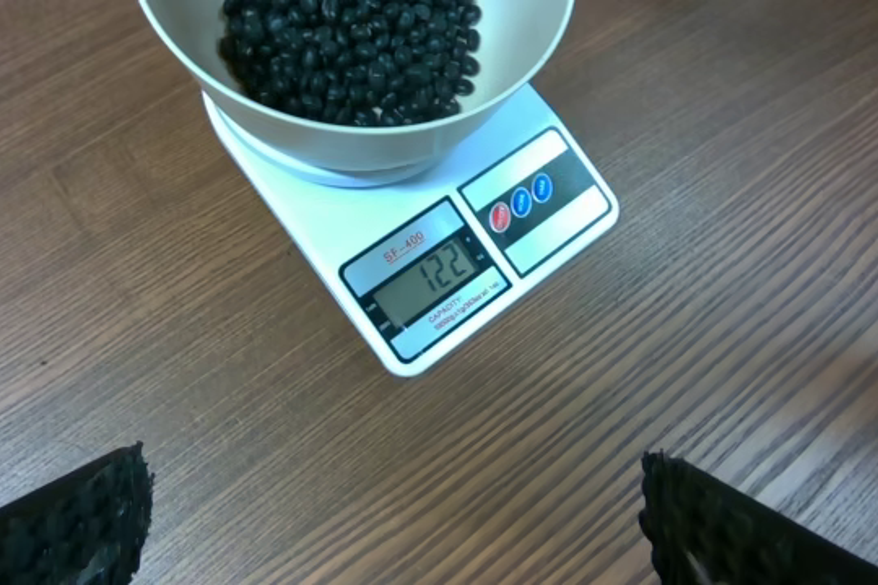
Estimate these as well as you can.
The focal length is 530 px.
Tell me the sideways offset of the scale at (547, 220) relative to the end effector.

2.8 in to the right or so.

Tell me whether the jaws would still fall short of the scale at (547, 220) once pushed 10 in along their axis. Write 1 for yes and 0 for no.

0

